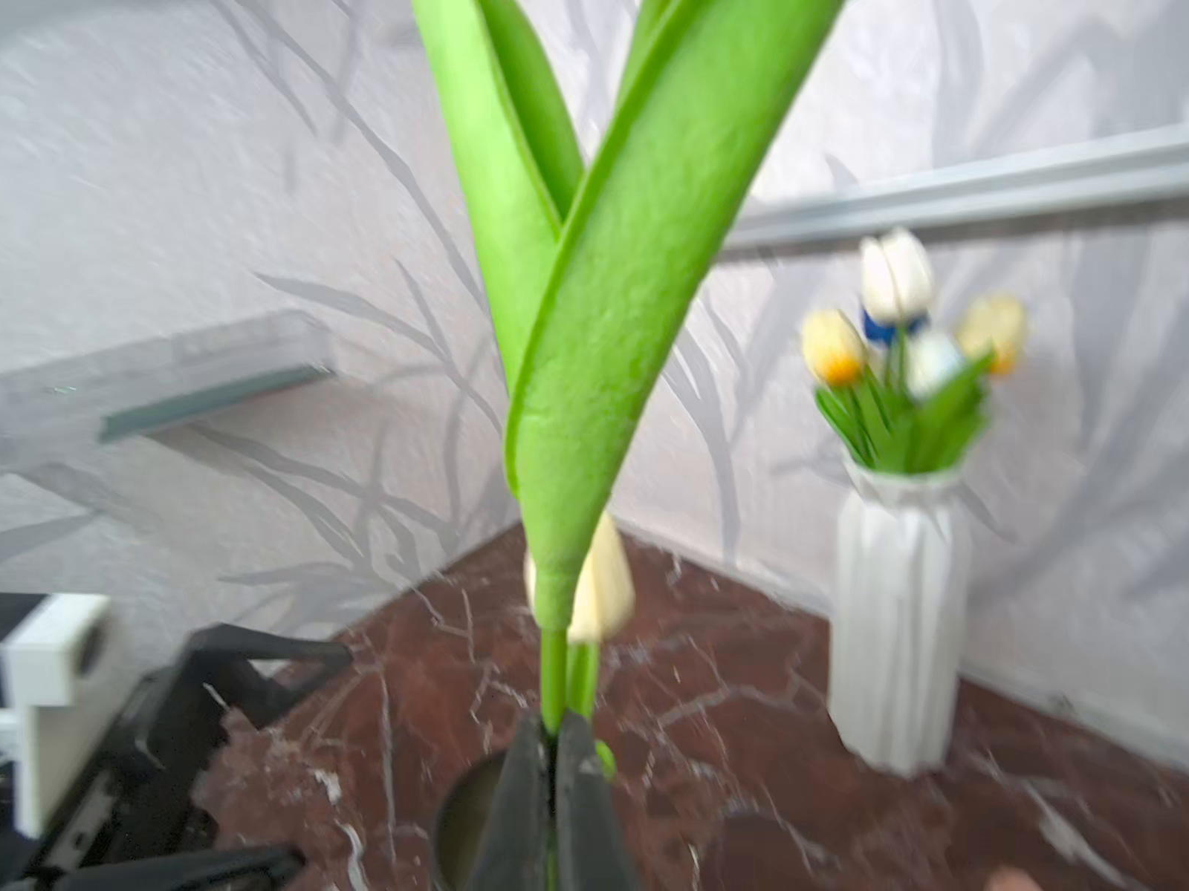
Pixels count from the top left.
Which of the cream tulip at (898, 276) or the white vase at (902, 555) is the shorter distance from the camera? The cream tulip
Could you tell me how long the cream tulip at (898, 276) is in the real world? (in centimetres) 4.7 centimetres
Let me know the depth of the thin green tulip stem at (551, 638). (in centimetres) 8.5 centimetres
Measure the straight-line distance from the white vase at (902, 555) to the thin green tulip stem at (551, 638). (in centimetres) 33.7 centimetres
